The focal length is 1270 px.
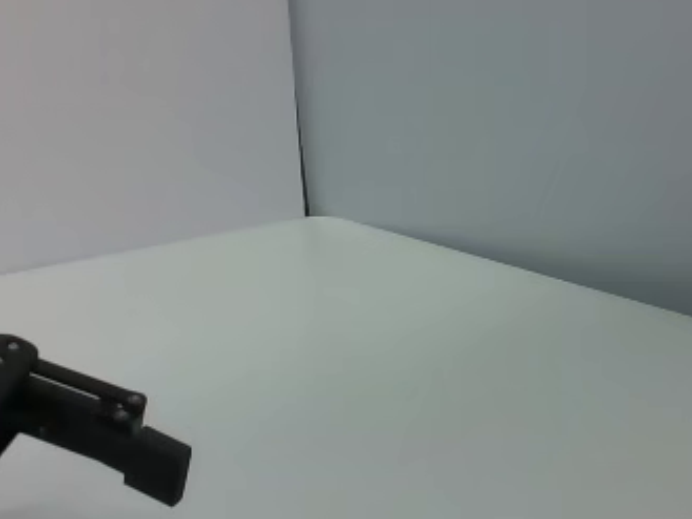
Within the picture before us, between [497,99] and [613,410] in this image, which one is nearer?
[613,410]

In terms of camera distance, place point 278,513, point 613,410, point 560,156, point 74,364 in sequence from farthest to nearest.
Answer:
point 560,156 > point 74,364 > point 613,410 > point 278,513

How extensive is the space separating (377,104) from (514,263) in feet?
0.547

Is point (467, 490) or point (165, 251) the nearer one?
point (467, 490)

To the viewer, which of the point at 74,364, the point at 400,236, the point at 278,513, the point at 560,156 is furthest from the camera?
the point at 400,236

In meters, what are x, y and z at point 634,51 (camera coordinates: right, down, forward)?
(0.153, -0.111, 0.679)

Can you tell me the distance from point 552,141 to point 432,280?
111mm

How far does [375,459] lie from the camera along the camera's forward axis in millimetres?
513

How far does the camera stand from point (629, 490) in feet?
1.533

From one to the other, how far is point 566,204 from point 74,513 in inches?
14.84

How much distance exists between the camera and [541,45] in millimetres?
740

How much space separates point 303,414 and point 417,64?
34.7 centimetres

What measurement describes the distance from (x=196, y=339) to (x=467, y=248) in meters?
0.226

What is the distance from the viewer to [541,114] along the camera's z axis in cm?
75.2

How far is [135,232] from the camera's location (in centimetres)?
91.3

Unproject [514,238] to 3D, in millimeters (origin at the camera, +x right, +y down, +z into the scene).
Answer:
(106, -13, 797)

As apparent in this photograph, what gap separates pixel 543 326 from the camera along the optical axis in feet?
2.203

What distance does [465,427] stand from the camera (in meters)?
0.539

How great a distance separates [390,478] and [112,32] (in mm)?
486

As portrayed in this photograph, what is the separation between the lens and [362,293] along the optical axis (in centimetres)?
76.1

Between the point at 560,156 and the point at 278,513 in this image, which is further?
the point at 560,156

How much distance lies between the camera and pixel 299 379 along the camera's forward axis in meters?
0.615

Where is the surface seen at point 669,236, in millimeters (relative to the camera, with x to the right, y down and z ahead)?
(175, -13, 683)
